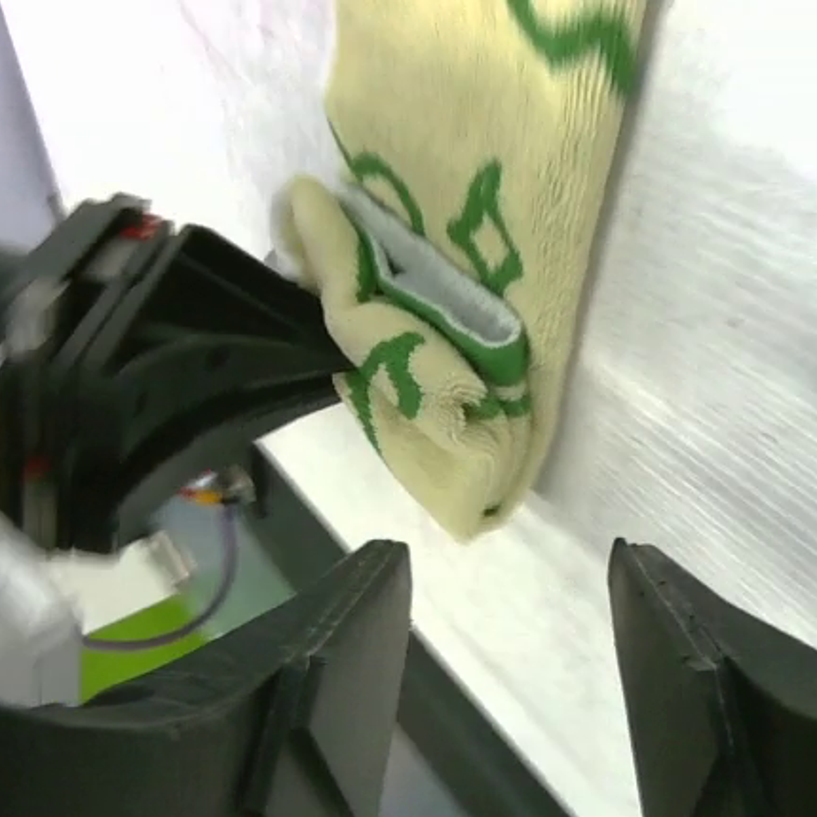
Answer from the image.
| measured fingertip distance to the towel located at x=474, y=113 (centimetres) | 11.7 |
